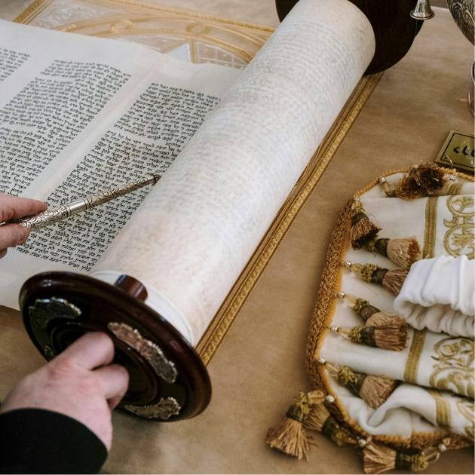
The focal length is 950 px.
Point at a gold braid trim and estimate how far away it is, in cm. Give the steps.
Pixel: (328, 292)
Endpoints: (314, 387), (350, 200)
Size in the image = √((350 − 314)² + (387 − 200)²) = 190 px
Physical size ≈ 23.6 cm
Depth = focal length × physical size / size in the image = 950 × 23.6 / 190 = 118.0 cm
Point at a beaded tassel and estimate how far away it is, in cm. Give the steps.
Pixel: (362, 384)
Endpoints: (318, 362), (389, 396)
Size in the image = √((389 − 318)² + (396 − 362)²) = 79 px
Physical size ≈ 8.7 cm
Depth = focal length × physical size / size in the image = 950 × 8.7 / 79 = 104.6 cm
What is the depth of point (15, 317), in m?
1.194
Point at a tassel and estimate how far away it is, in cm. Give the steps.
Pixel: (376, 335)
Endpoints: (330, 330), (406, 338)
Size in the image = √((406 − 330)² + (338 − 330)²) = 76 px
Physical size ≈ 8.7 cm
Depth = focal length × physical size / size in the image = 950 × 8.7 / 76 = 108.8 cm
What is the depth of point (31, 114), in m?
1.464
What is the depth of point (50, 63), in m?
1.571
